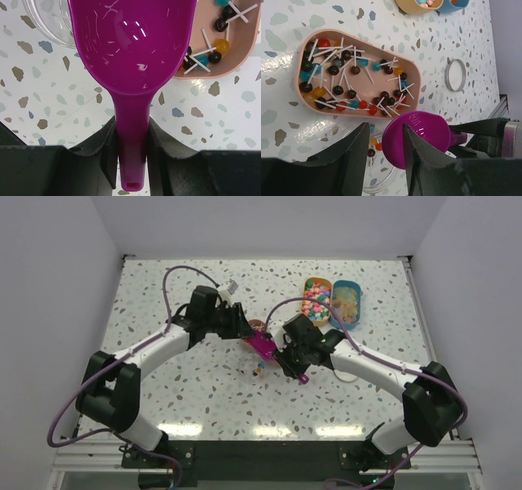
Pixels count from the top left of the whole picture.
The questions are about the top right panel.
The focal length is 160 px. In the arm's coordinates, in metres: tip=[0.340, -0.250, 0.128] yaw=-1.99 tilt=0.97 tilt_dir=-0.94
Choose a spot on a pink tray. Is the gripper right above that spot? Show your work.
Pink tray: at (418, 79)
Where the gripper would land: (385, 125)
Offset right in the image ≈ 0.123 m
Offset up in the image ≈ 0.053 m
Image right, in the arm's axes = (cos(yaw), sin(yaw)) = (cos(-1.99), sin(-1.99)) = (-0.407, -0.913)
Image up, in the arm's axes = (-sin(yaw), cos(yaw)) = (0.913, -0.407)
Move = offset right × image right + offset up × image up = 0.123 × (-0.407, -0.913) + 0.053 × (0.913, -0.407) = (-0.002, -0.134) m
New position = tip + move = (0.340, -0.250) + (-0.002, -0.134) = (0.338, -0.384) m
Distance to move = √((-0.002)² + (-0.134)²) = 0.134 m
Lined up (within 0.02 m)? 0.134 ≥ 0.02, so no
